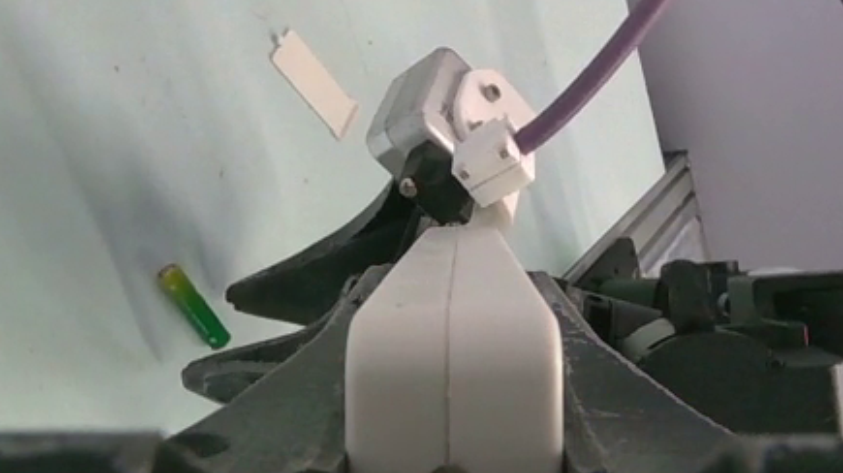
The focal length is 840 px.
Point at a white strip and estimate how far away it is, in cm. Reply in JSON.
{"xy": [299, 64], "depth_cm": 43.6}
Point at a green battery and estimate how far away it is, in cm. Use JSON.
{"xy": [196, 311], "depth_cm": 35.8}
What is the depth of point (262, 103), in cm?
41.3
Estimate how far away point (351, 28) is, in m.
0.478
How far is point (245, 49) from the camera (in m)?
0.408
